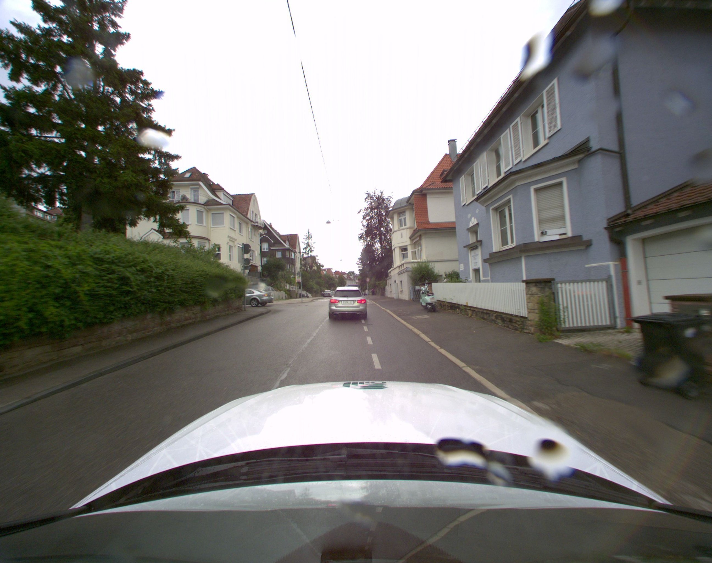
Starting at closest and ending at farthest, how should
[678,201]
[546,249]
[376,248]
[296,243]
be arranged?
[678,201] < [546,249] < [376,248] < [296,243]

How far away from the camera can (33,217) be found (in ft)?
22.0

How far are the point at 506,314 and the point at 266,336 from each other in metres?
7.12

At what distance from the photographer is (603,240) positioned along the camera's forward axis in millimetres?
6680

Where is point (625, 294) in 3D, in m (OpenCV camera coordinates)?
(6.32, 0.33, 6.37)

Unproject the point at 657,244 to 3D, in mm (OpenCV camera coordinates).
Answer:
(6669, -784, 6000)

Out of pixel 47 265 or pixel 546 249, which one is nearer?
pixel 47 265

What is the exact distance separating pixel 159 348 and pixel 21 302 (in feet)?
7.96

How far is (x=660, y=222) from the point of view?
567cm

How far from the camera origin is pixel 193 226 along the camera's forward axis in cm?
2834

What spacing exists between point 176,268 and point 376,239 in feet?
85.5

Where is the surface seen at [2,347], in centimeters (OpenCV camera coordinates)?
(-617, 114, 459)

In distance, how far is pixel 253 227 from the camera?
1517 inches

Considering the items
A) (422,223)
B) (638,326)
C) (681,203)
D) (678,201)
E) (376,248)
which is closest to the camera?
(638,326)

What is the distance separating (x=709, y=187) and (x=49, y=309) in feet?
43.8

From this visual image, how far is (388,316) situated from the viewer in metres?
13.1

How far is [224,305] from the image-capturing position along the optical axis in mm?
12882

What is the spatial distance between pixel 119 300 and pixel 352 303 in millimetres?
7403

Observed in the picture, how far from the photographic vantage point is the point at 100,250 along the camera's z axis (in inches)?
247

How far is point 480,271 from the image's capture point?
13.0m

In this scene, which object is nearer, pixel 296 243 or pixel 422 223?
pixel 422 223

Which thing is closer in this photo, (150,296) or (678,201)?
(678,201)

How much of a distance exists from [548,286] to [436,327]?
3.28 metres
